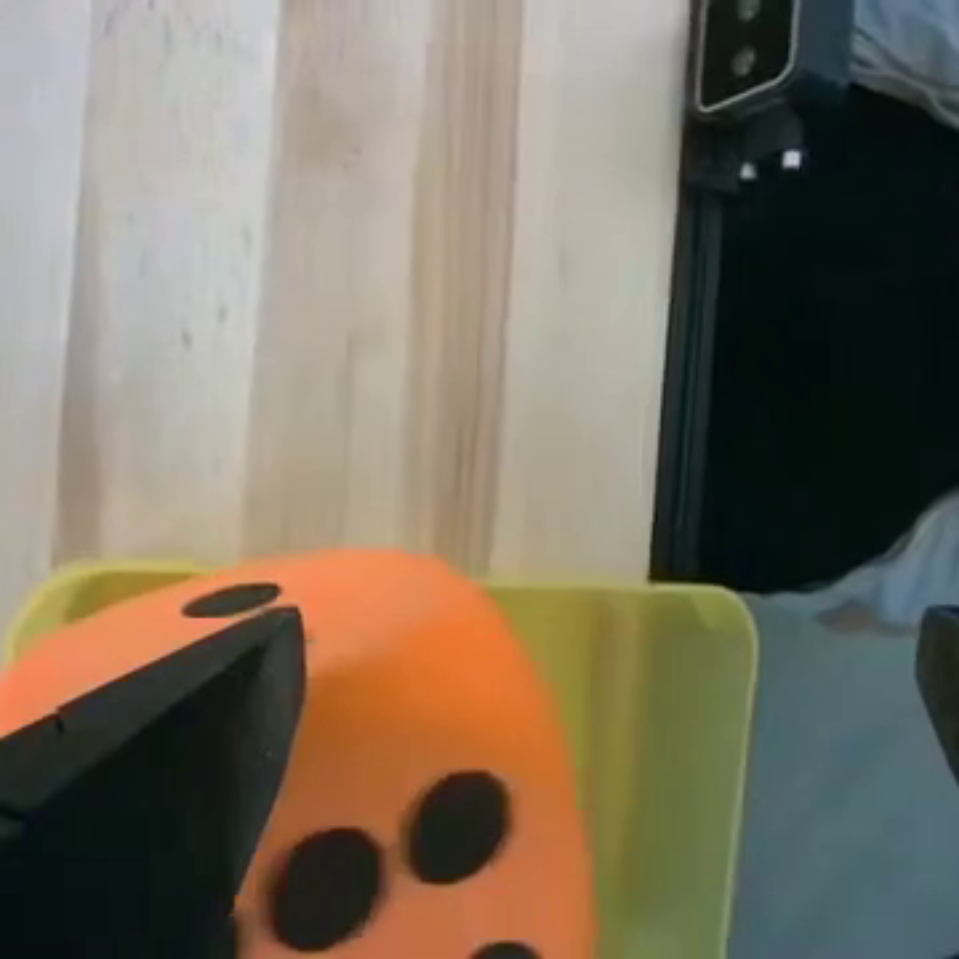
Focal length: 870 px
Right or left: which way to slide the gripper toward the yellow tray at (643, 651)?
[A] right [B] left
[A]
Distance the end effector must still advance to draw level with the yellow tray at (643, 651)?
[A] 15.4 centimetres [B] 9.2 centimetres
[A]
